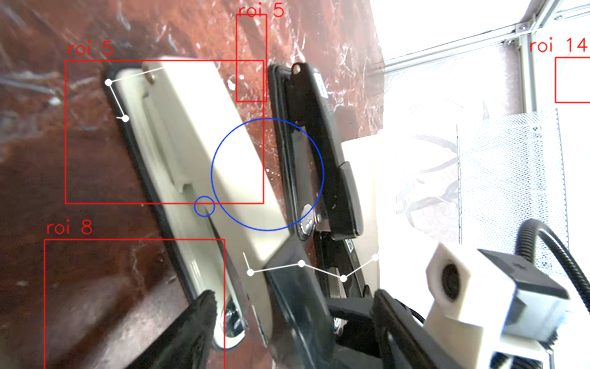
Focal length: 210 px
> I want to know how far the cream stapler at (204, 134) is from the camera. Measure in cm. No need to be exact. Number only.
8
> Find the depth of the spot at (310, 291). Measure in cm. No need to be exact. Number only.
10
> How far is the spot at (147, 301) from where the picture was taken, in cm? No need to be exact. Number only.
10
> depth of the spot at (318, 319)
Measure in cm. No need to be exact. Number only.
10
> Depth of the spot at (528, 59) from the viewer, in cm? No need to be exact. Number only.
56
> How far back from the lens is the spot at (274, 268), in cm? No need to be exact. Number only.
8
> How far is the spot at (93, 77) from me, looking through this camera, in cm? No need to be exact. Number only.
8
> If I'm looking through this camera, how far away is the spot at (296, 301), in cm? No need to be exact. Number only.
9
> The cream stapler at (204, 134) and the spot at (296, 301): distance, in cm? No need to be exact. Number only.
7
